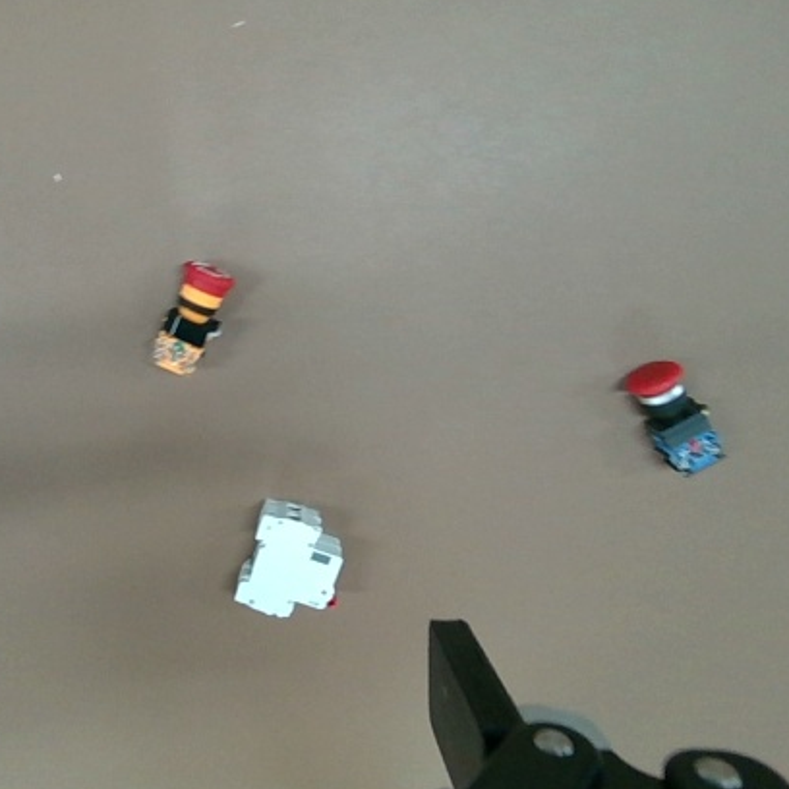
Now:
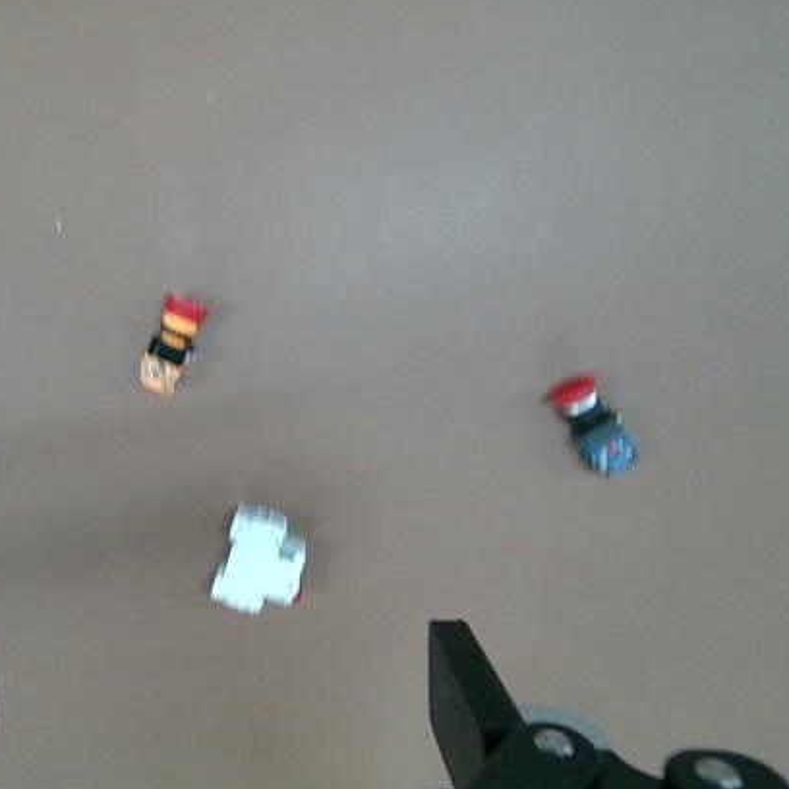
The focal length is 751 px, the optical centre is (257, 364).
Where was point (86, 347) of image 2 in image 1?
[91, 320]
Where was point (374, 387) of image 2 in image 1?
[424, 370]
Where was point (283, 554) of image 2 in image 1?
[316, 556]
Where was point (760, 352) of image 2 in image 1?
out of view
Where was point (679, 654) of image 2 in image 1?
[752, 667]
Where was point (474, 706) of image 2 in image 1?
on the gripper
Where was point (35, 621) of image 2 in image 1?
[38, 622]
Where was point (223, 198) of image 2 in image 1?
[252, 146]
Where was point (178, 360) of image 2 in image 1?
[200, 337]
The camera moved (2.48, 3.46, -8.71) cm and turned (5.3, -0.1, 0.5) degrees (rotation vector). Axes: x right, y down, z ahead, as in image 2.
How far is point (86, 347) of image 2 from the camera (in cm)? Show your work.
In image 1: (91, 320)
Lens distortion: small
Corrected for the turn = (91, 320) rotated by (-5.3, 0.1, -0.5) degrees = (92, 391)
Shift in y = 391 - 347 = 44 px
Pixels from centre = 391 - 364 = 27 px
Depth = (focal length × move down - pixels from centre × move ahead) / shift = (751 × 3.46 - 27 × (-8.71)) / 44 = (2598.46 - (-235.17)) / 44 = 2833.63 / 44 = 64.4 cm
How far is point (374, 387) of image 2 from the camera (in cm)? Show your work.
In image 1: (424, 370)
Lens distortion: small
Corrected for the turn = (424, 370) rotated by (-5.3, 0.1, -0.5) degrees = (427, 438)
Shift in x = 427 - 374 = 53 px
Pixels from centre = 427 - 257 = 170 px
Depth = (focal length × move right - pixels from centre × move ahead) / shift = (751 × 2.48 - 170 × (-8.71)) / 53 = (1862.48 - (-1480.7)) / 53 = 3343.18 / 53 = 63.1 cm
